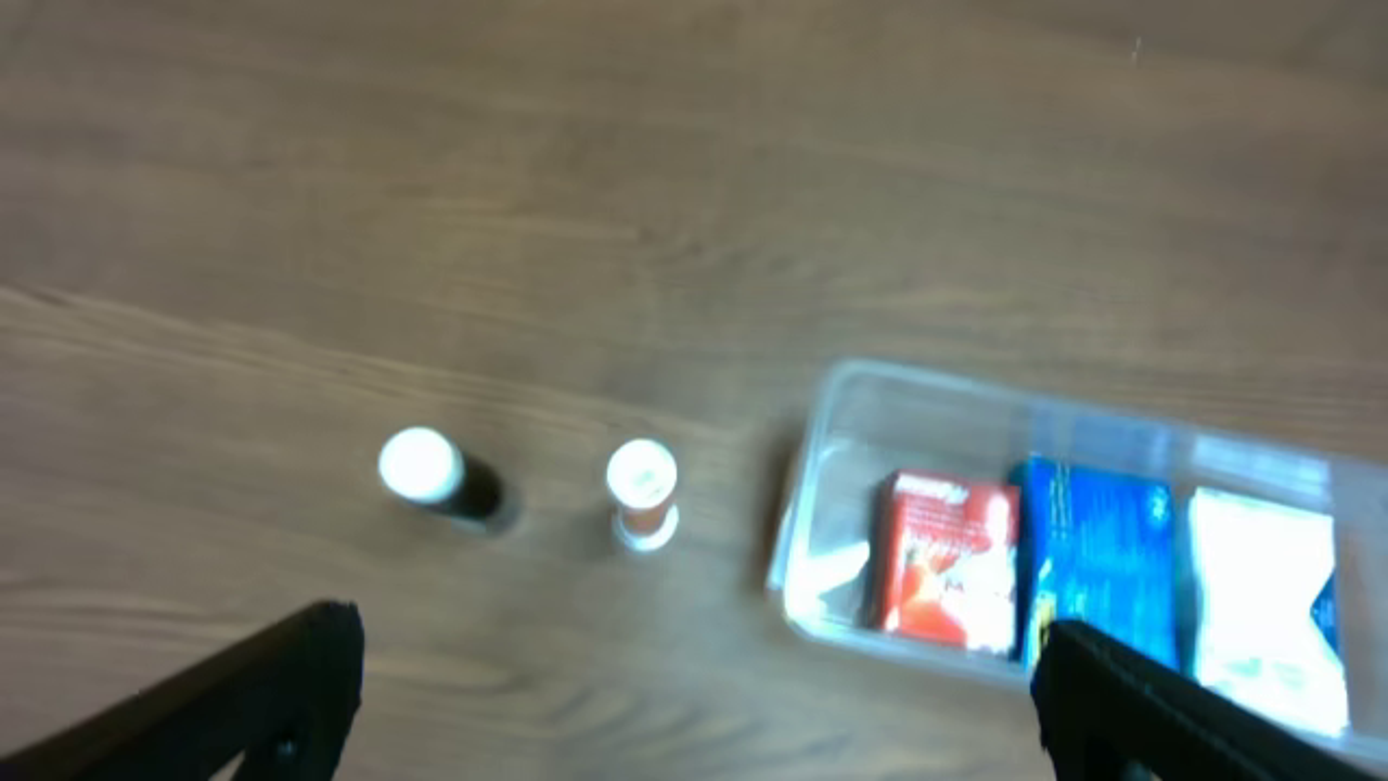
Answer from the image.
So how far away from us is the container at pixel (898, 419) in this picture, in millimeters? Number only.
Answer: 440
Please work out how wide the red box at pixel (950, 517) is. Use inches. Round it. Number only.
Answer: 3
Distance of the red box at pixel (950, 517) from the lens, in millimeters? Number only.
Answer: 388
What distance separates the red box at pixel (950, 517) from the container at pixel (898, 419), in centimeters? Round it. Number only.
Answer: 7
